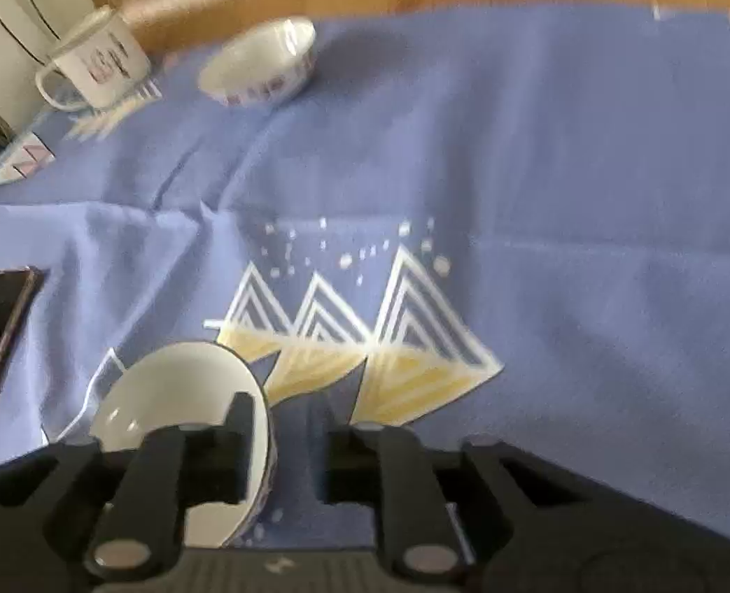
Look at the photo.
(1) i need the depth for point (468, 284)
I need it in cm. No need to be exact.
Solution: 21 cm
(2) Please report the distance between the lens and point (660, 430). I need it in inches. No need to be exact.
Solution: 6 in
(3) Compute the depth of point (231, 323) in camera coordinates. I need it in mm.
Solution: 244 mm
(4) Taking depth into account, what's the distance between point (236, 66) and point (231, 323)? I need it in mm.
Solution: 208 mm
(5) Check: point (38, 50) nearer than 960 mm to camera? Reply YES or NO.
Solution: YES
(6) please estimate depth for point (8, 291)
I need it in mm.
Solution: 325 mm
